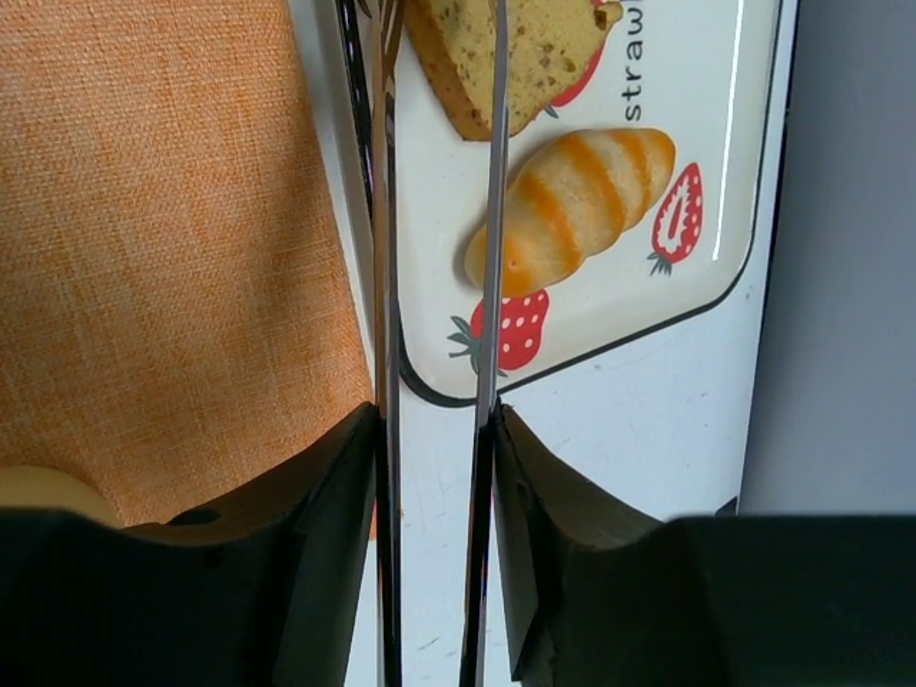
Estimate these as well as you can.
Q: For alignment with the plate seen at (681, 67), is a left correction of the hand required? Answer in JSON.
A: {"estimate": false}
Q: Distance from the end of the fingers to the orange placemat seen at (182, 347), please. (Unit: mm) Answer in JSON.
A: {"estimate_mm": 112}
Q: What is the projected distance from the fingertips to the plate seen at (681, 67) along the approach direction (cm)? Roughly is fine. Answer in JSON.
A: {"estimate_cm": 23}
